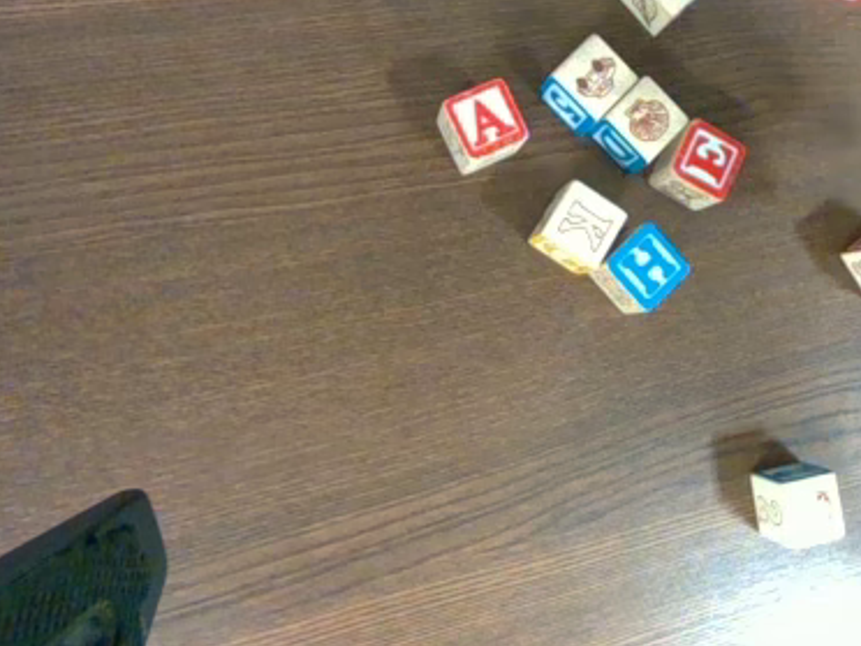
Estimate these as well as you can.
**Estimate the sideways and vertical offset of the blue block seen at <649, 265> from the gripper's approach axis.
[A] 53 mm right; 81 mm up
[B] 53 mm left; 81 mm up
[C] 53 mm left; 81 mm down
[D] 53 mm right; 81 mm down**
D

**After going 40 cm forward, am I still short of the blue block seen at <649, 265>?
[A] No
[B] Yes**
A

